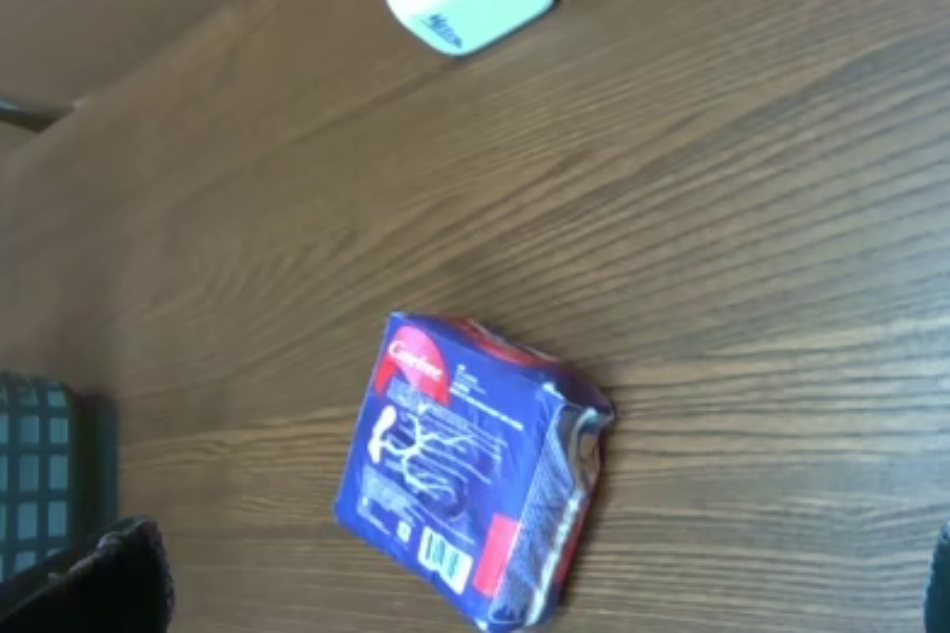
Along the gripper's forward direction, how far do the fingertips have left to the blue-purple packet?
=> 22cm.
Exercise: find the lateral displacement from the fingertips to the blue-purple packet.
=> 3cm to the left.
